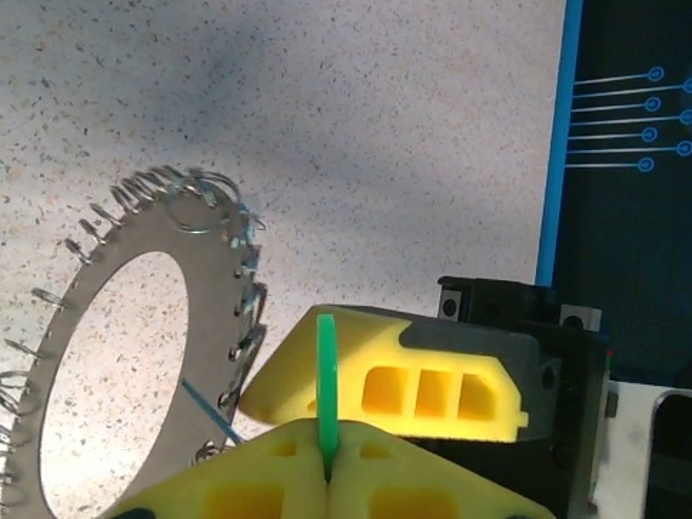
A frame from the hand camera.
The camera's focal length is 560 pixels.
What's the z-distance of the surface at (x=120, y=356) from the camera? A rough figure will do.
About 310mm.
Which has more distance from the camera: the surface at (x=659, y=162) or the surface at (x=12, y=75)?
Probably the surface at (x=659, y=162).
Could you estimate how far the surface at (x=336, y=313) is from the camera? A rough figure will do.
The camera is 134mm from the surface at (x=336, y=313).
